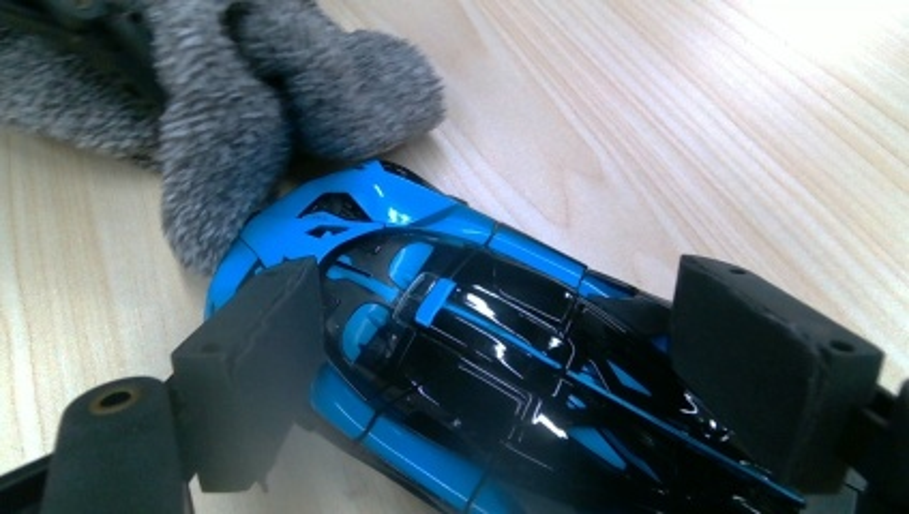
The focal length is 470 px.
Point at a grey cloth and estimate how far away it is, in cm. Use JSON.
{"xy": [281, 84], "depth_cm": 12.5}
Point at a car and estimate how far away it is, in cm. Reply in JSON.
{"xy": [494, 380], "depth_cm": 8.9}
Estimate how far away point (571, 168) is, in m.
0.158
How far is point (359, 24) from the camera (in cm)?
19.4
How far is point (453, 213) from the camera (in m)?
0.121
